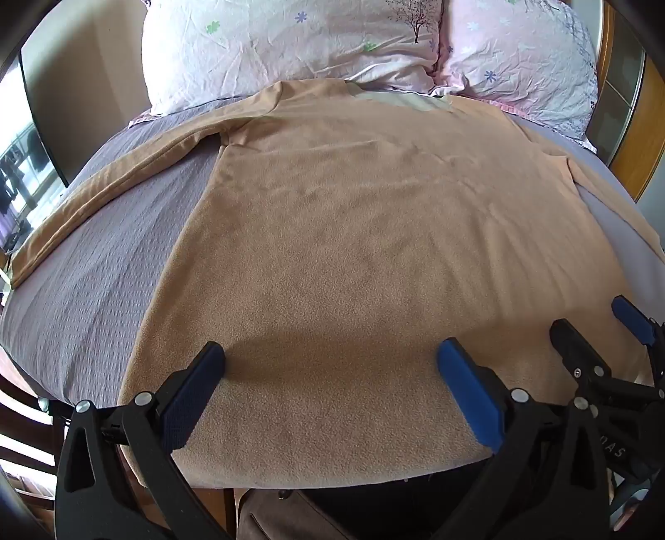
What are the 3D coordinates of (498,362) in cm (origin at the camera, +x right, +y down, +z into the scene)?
(8.6, 4.7, 10.5)

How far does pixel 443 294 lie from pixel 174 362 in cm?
14.5

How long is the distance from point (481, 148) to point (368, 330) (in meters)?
0.249

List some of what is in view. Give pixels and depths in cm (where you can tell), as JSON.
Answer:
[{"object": "tan long-sleeved shirt", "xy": [353, 233], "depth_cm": 15.3}, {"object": "window", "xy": [17, 166]}, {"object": "grey-lilac sheet", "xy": [96, 270]}]

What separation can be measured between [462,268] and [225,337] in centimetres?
13.6

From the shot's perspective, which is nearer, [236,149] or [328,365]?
[328,365]

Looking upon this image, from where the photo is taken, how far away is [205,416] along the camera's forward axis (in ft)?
0.304

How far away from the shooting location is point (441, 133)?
242 mm

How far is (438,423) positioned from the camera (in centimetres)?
9.2

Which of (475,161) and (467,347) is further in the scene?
(475,161)

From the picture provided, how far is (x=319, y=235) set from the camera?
5.98 inches

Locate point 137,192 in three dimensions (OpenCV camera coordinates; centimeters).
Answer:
(-19.6, -7.9, 19.7)

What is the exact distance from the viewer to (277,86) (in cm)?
29.9

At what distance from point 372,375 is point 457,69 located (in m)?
0.518

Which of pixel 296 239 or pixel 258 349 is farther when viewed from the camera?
pixel 296 239

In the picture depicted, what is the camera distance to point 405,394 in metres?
0.100

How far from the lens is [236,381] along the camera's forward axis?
10.4 centimetres

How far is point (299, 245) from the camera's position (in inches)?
5.81
